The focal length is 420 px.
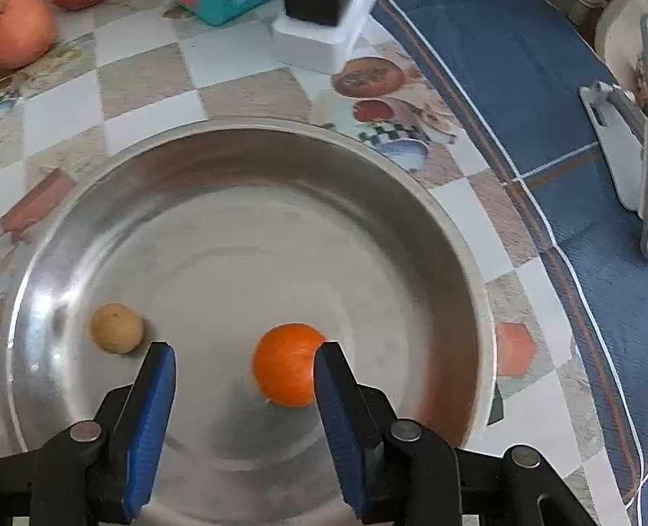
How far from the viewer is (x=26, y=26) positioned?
22.8cm

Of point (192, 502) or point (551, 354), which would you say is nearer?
point (192, 502)

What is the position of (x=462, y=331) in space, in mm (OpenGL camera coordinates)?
(65, -32, -184)

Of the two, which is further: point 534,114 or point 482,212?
point 534,114

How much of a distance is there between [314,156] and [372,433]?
0.159 metres

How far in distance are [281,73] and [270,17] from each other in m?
0.069

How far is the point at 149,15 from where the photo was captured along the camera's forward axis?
0.283 m

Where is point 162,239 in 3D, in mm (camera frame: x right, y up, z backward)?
(-88, 13, -214)

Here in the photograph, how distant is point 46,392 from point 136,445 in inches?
5.84

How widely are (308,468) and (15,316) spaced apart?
165 mm

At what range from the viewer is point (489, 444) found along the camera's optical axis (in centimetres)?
18.9

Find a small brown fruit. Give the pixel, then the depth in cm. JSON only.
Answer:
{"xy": [117, 327], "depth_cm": 17.7}

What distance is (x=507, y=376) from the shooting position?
20.1cm

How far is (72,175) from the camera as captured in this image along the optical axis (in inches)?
8.89

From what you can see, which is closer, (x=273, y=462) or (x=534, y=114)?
(x=273, y=462)

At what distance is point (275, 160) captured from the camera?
0.710ft

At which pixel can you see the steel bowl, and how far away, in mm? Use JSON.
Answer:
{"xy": [412, 216], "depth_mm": 201}

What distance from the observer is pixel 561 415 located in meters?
0.195

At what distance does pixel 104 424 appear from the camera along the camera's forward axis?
7.2 centimetres
